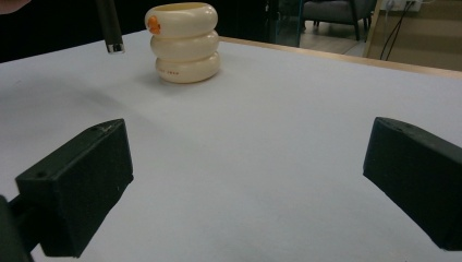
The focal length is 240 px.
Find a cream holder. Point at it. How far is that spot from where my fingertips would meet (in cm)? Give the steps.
Where the fingertips would meet: at (249, 149), depth ≈ 11.2 cm
Cream holder: at (184, 42), depth ≈ 32.4 cm
Ahead = object depth − fingertip depth = 32.4 − 11.2 = 21.2 cm
Right of the fingertips ≈ -7.1 cm
Down from the fingertips ≈ -13.1 cm
Distance = √(ahead² + right² + down²) = √(21.2² + (-7.1)² + (-13.1)²) = 25.9 cm
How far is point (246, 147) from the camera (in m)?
0.228
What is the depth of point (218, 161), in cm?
21.5
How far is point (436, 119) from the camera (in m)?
0.247
